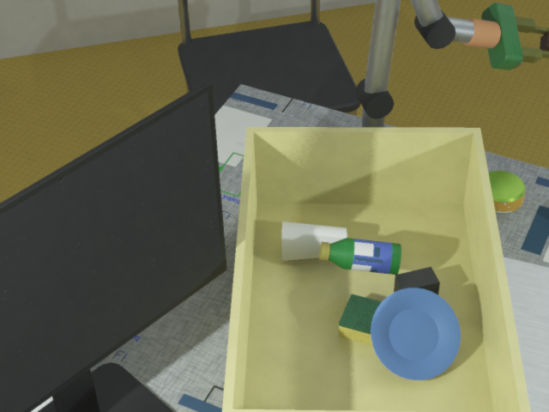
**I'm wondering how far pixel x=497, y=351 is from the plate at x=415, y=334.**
Around 0.14 meters, point to point.

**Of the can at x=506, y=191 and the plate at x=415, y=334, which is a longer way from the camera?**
Looks like the can.

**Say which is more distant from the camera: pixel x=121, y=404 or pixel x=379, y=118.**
It's pixel x=379, y=118.

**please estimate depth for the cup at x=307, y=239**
Depth: 1.73 meters.

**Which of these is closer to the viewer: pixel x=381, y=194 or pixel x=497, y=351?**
The nearer one is pixel x=497, y=351.

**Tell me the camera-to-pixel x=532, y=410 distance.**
Estimated at 1.54 meters.

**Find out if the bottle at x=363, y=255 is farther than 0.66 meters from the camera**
yes

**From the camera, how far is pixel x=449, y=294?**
Maybe 1.71 meters.

